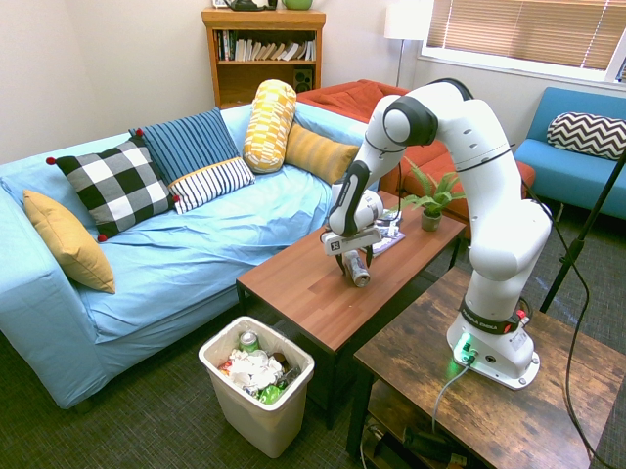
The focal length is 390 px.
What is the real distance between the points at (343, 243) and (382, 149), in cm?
42.1
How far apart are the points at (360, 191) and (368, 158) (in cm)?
8.5
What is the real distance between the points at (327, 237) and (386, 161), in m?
0.386
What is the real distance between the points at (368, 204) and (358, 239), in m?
0.199
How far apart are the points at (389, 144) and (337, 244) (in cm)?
44.5
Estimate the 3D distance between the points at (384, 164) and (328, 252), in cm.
41.8
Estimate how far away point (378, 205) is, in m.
1.136
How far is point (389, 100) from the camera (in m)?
0.897
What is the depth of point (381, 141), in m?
0.935
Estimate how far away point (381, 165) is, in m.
0.969
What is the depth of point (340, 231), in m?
1.103
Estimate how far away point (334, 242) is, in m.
1.279
